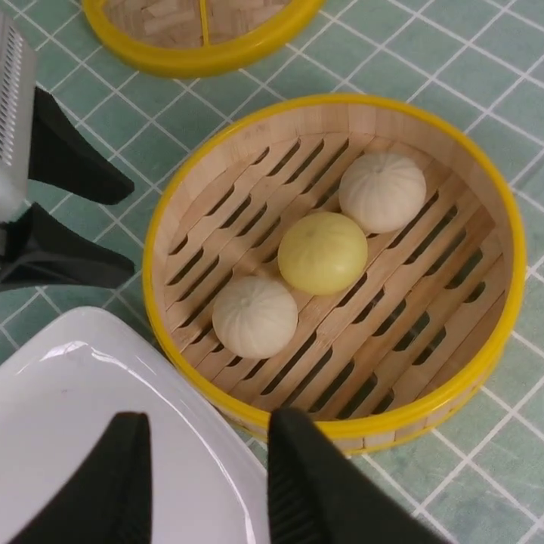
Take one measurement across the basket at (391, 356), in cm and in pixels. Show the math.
Real size: about 21.9 cm
Edge pixels: (147, 237), (521, 302)
Size in the image = sqrt((521 - 147)^2 + (302 - 237)^2) = 380 px
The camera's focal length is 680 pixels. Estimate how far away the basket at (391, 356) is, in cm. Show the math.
Depth = focal length * real size / size in the image = 680 * 21.9 / 380 = 39.2 cm
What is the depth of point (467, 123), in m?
0.49
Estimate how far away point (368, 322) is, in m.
0.42
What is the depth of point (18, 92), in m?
0.26
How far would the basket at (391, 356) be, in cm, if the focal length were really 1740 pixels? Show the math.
Depth = focal length * real size / size in the image = 1740 * 21.9 / 380 = 100.3 cm
